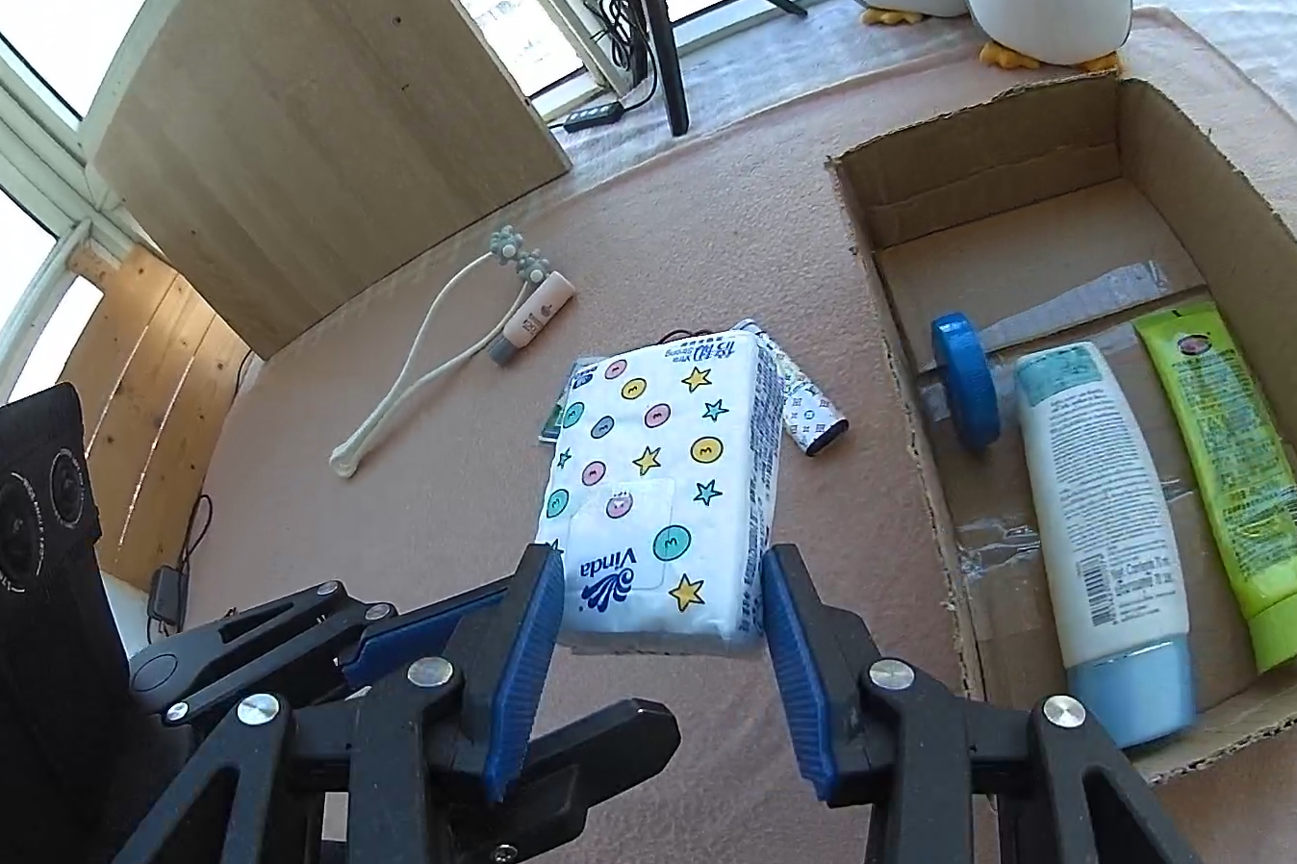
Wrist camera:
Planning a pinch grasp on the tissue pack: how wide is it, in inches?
2.1 inches
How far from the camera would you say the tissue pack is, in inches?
4.8 inches
